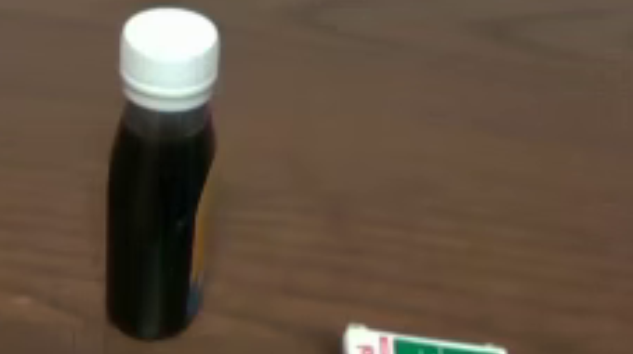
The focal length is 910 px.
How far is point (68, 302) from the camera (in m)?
0.332
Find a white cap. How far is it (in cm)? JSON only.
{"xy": [163, 62], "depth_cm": 26.7}
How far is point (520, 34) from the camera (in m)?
0.530
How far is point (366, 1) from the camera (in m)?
0.558
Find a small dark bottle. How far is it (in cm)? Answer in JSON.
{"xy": [163, 154], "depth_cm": 28.0}
